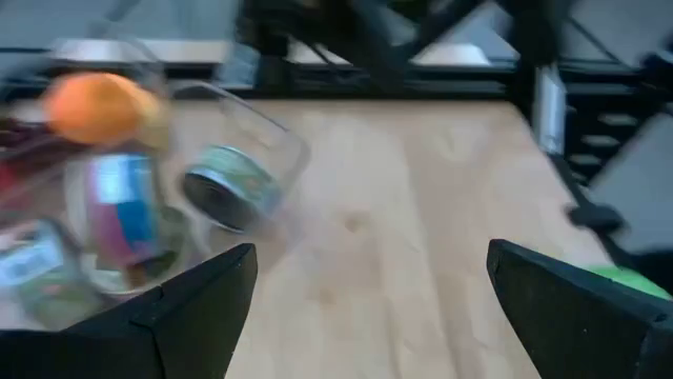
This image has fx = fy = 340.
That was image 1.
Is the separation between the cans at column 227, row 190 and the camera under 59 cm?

yep

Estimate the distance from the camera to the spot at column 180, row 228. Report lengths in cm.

approximately 27.3 cm

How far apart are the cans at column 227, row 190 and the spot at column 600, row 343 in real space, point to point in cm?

approximately 25.7 cm

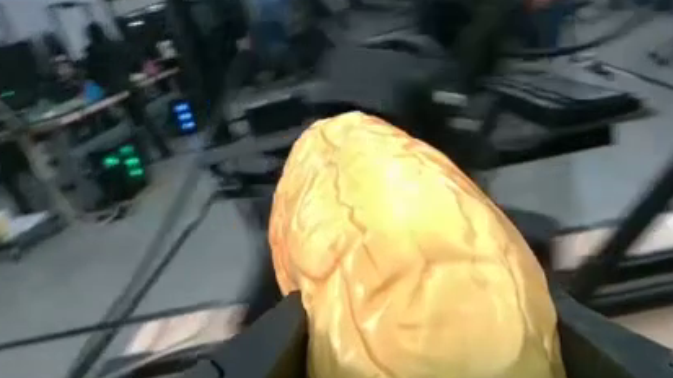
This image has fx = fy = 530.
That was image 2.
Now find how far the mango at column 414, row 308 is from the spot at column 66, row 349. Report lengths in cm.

approximately 277.9 cm

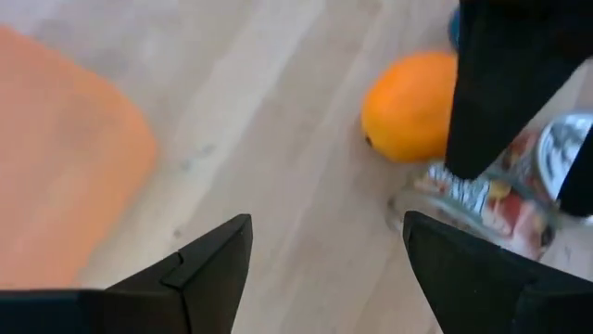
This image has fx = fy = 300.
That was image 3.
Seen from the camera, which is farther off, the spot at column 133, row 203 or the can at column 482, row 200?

the spot at column 133, row 203

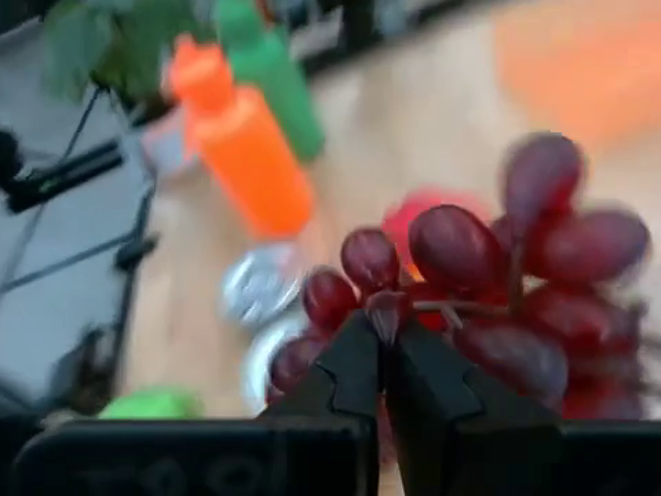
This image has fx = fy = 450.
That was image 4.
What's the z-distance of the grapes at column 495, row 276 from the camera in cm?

approximately 12.7 cm

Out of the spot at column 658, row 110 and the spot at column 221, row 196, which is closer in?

the spot at column 658, row 110

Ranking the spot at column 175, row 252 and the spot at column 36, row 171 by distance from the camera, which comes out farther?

the spot at column 36, row 171

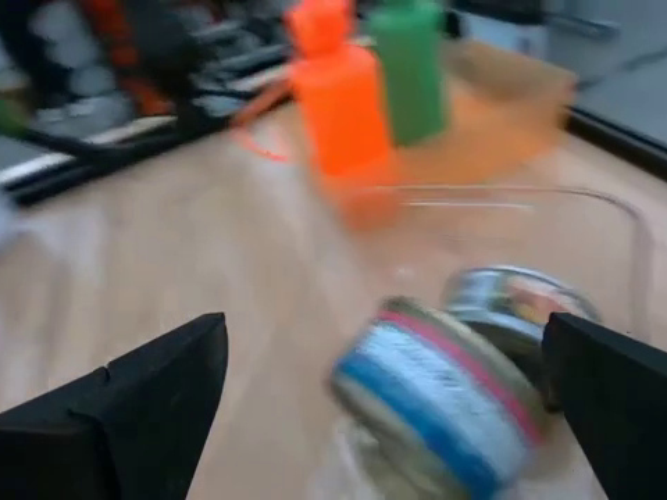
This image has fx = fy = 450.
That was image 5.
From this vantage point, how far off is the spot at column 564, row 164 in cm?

approximately 42.1 cm

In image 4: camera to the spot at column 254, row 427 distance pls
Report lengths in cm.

approximately 3.4 cm

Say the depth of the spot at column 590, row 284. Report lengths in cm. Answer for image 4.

approximately 12.9 cm

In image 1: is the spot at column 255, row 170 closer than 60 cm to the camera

yep

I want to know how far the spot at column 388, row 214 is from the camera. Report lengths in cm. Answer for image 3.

approximately 22.4 cm

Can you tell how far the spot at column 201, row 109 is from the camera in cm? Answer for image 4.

approximately 37.3 cm

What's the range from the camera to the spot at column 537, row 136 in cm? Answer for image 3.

approximately 21.4 cm

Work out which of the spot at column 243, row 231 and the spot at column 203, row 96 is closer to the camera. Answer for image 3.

the spot at column 243, row 231

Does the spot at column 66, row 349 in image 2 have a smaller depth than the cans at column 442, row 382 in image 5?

nope

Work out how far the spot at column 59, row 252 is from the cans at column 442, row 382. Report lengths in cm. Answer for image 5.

approximately 53.3 cm

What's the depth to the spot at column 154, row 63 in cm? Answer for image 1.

approximately 51.8 cm

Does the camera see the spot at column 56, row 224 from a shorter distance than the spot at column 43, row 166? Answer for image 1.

yep

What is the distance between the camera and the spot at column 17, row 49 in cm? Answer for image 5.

approximately 251.9 cm

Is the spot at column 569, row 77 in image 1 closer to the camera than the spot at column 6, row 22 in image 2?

yep

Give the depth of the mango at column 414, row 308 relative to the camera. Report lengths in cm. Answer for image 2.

approximately 8.1 cm

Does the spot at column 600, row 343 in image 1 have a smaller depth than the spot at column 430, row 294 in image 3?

yep

